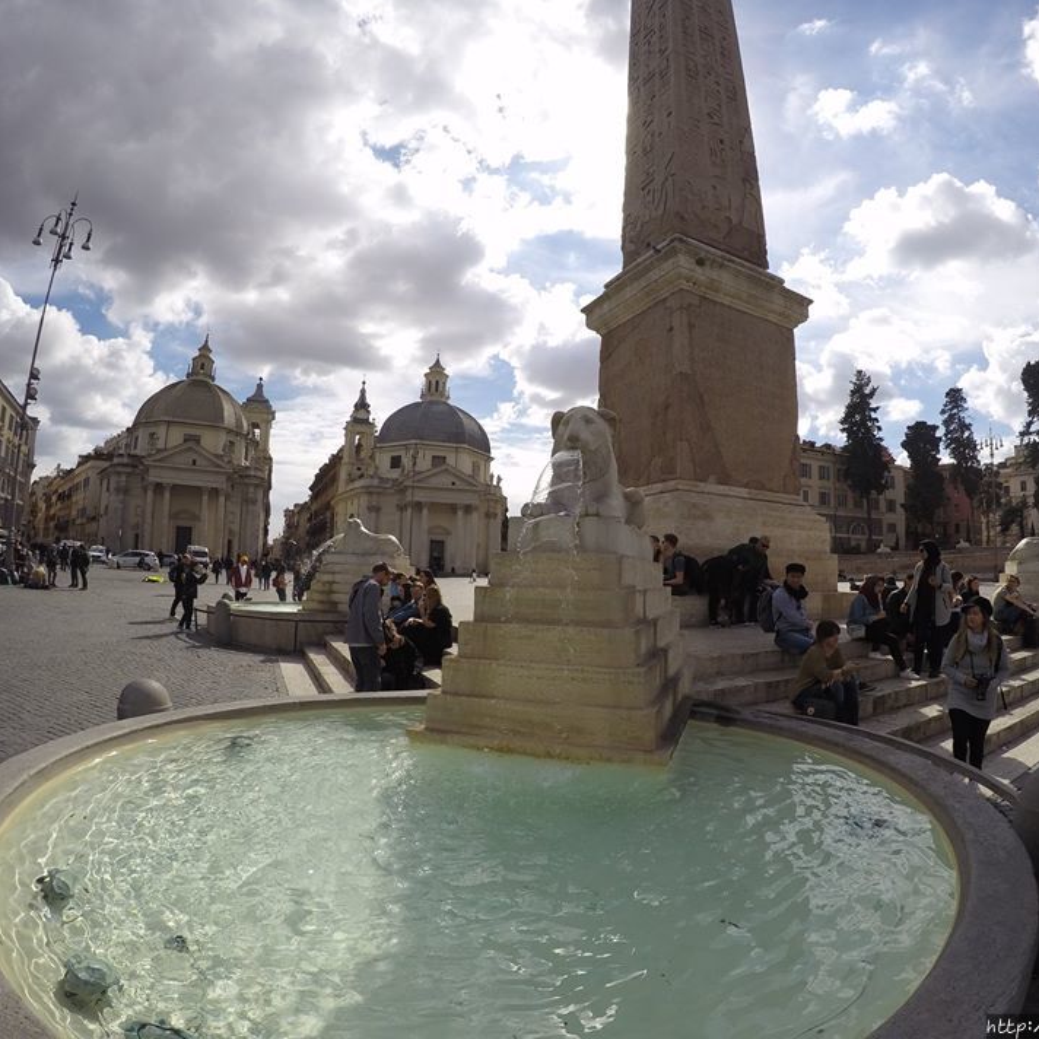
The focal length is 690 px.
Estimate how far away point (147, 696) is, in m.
4.73
